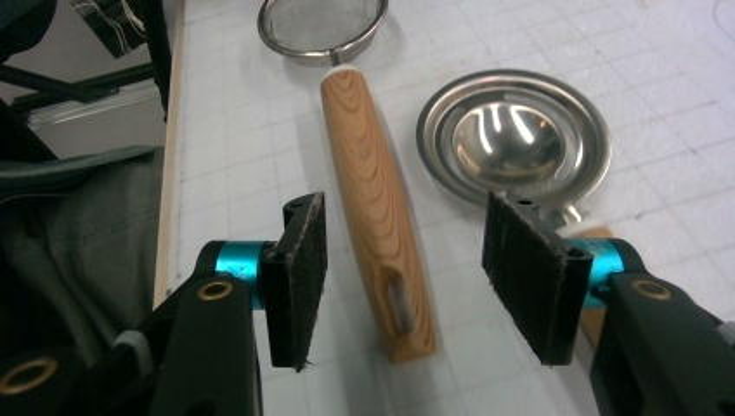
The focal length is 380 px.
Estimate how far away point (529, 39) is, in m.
0.20
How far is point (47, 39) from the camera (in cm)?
151.4
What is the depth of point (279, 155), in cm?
18.0
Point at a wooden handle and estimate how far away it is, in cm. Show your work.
Position in the image: (368, 177)
Endpoints: (346, 220), (405, 206)
Size in pixels = √((405 − 346)² + (220 − 206)²) = 61 px
True size ≈ 2.2 cm
Depth = focal length × true size ÷ size in pixels = 380 × 2.2 ÷ 61 = 13.7 cm
